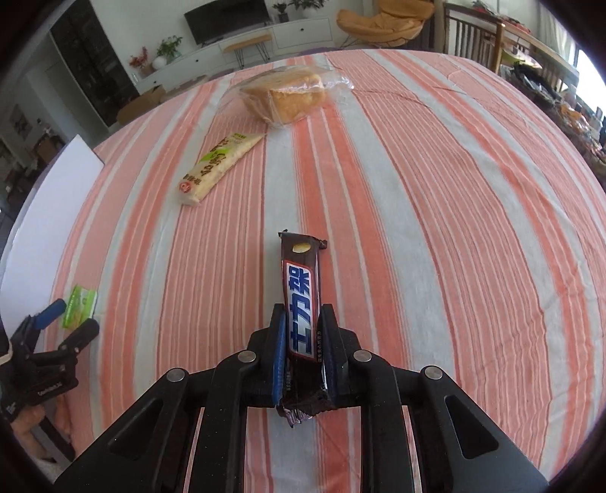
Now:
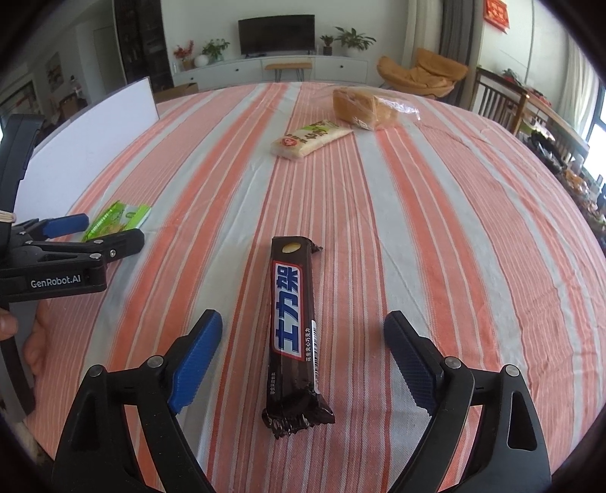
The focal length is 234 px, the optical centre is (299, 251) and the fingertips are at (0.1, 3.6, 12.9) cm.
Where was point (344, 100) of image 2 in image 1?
[248, 100]
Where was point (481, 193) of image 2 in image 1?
[437, 182]
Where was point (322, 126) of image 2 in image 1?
[223, 147]
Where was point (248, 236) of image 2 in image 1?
[156, 318]
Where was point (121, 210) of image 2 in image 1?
[79, 296]
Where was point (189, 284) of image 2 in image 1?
[128, 364]
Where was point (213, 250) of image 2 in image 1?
[137, 333]
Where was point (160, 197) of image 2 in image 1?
[102, 274]
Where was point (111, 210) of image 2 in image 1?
[73, 295]
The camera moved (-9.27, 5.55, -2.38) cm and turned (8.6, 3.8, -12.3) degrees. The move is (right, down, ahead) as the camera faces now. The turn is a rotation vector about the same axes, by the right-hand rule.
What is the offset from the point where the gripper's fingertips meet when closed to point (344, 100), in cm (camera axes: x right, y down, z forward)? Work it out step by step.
Same point in image 1: (248, 100)
Lens distortion: too large to triangulate
Estimated depth ≈ 24.3 cm
Right of the camera ≈ 5.5 cm
Down from the camera ≈ -18.7 cm
From the fingertips = (right, down, depth) − fingertips = (5.5, -18.7, 24.3) − (0.1, 3.6, 12.9) = (5.4, -22.3, 11.4) cm
Is that point where the fingertips would close? no
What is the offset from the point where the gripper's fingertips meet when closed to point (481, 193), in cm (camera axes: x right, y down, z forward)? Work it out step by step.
Same point in image 1: (437, 182)
Lens distortion: too large to triangulate
Estimated depth ≈ 19.2 cm
Right of the camera ≈ 19.7 cm
Down from the camera ≈ -6.3 cm
From the fingertips = (right, down, depth) − fingertips = (19.7, -6.3, 19.2) − (0.1, 3.6, 12.9) = (19.6, -9.9, 6.3) cm
Is that point where the fingertips would close? no
